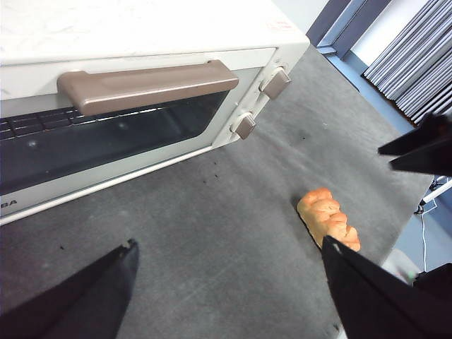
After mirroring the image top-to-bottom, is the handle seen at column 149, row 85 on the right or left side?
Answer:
Left.
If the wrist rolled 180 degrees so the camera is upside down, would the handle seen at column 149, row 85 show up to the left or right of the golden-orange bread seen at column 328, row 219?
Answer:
Right.
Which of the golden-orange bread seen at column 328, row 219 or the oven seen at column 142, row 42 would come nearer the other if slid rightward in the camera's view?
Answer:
The oven.
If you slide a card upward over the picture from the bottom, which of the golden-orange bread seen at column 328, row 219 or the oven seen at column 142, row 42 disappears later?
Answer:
The oven.
